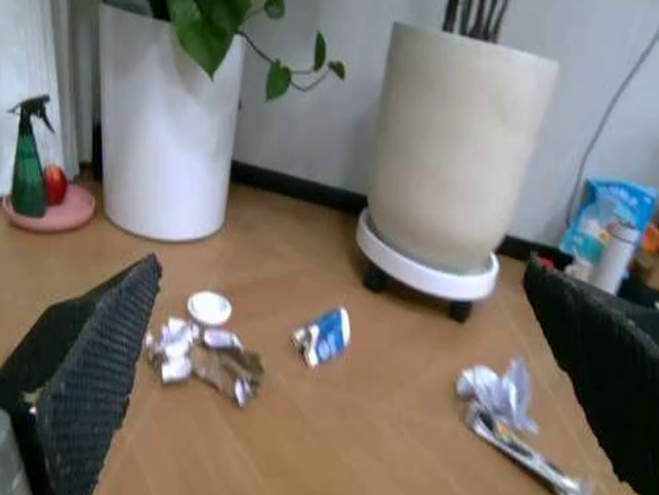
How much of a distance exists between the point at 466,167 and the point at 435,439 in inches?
18.25

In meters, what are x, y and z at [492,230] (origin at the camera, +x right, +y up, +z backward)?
(0.388, 0.030, -1.049)

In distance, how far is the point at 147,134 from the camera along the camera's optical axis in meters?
1.000

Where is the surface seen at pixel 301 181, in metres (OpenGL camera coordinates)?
(-0.108, 0.180, -1.558)

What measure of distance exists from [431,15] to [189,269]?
0.978 meters

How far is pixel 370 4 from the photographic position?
4.596 ft

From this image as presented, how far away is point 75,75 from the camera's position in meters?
1.201

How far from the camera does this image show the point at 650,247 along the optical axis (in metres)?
1.365

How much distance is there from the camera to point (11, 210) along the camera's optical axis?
0.979 metres

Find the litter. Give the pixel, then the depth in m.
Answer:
(201, 356), 0.759 m

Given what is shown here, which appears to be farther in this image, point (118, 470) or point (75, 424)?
point (118, 470)

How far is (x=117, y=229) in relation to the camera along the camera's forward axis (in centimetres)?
108.7

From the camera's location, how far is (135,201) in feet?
3.439

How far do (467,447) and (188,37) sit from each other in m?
0.822

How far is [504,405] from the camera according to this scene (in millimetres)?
827

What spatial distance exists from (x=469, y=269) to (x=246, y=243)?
598mm

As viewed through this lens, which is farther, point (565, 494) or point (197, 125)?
point (197, 125)

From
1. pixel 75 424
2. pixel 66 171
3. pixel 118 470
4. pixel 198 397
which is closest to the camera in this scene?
pixel 75 424
